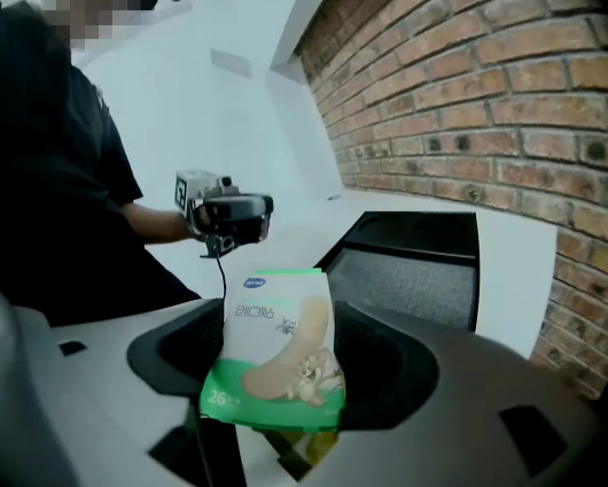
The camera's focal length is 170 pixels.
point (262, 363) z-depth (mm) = 76
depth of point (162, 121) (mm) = 588
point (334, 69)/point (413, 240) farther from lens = point (334, 69)
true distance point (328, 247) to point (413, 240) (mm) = 234
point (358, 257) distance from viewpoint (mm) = 268
